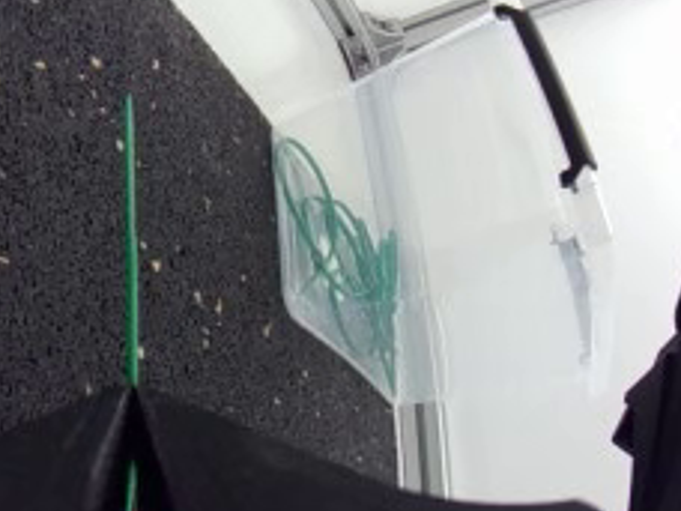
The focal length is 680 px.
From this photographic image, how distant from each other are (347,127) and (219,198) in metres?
0.110

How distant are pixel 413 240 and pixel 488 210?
0.044 metres

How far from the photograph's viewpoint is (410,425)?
64.3 centimetres

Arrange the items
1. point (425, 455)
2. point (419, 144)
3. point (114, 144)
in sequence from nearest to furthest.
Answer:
point (114, 144)
point (419, 144)
point (425, 455)

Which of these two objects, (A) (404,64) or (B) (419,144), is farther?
(A) (404,64)

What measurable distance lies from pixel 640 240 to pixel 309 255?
450 mm

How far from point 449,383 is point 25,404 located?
0.380 metres

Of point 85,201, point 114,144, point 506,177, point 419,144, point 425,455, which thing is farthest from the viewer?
point 425,455

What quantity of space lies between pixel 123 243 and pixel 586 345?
0.295m

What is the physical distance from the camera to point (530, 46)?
1.144ft

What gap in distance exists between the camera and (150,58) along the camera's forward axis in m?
0.302

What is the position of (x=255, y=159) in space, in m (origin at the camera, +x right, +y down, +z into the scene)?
(-0.049, -0.056, 0.395)

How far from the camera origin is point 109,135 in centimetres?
24.9

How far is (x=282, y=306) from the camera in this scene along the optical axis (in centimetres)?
37.7

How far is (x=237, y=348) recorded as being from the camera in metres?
0.311

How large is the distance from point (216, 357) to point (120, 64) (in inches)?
5.26

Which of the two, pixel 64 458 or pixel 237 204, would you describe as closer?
pixel 64 458

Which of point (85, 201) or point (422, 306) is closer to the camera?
point (85, 201)

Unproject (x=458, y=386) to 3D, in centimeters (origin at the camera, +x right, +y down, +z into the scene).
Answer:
(9.3, 9.8, 50.8)

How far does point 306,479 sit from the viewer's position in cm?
6.1

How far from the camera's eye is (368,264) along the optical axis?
14.95 inches

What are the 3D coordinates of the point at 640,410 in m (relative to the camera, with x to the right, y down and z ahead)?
(0.097, 0.047, 0.195)

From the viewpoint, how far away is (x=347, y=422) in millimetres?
439
